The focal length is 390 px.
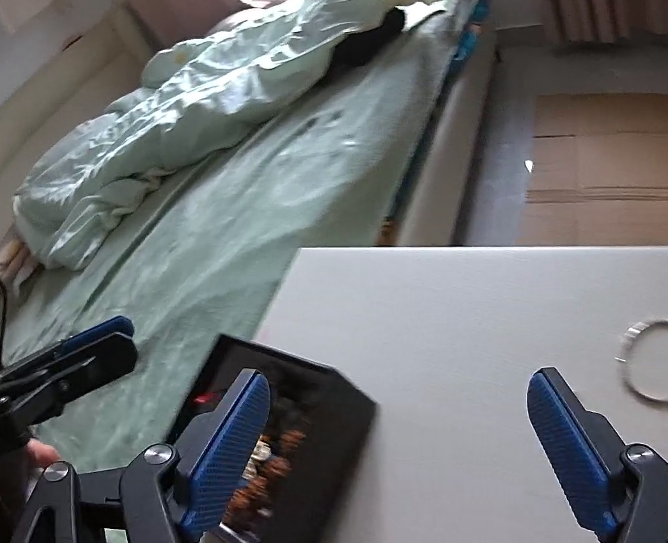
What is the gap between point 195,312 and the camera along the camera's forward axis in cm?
40.2

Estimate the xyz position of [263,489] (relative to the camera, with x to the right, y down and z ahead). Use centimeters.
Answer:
(-4.1, 11.3, 18.3)

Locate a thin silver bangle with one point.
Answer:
[660, 359]

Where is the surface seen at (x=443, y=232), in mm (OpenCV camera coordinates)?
(205, -74, 720)

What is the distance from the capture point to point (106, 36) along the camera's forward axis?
1.823 meters

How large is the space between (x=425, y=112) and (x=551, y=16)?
39.10 inches

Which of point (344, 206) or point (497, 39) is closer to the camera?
point (344, 206)

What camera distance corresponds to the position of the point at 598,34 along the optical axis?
1005 mm

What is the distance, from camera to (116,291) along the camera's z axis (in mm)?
560

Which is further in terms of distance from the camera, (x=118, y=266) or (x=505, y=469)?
(x=118, y=266)

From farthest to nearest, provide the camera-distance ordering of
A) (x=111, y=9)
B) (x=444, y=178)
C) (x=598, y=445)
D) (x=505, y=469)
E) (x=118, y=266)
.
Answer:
(x=111, y=9)
(x=444, y=178)
(x=118, y=266)
(x=505, y=469)
(x=598, y=445)

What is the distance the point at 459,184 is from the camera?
0.798m

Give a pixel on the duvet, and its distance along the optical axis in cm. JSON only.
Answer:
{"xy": [212, 99], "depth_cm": 67.7}

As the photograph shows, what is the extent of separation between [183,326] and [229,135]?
0.414 metres

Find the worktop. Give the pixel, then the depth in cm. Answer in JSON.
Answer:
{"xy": [454, 469], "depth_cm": 19.1}

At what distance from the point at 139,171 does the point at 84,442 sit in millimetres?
617

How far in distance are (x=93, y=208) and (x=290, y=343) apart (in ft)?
2.539

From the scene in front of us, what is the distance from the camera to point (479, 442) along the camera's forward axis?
0.634ft

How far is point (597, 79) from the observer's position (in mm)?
991

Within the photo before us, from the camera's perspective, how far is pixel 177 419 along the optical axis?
0.771 ft
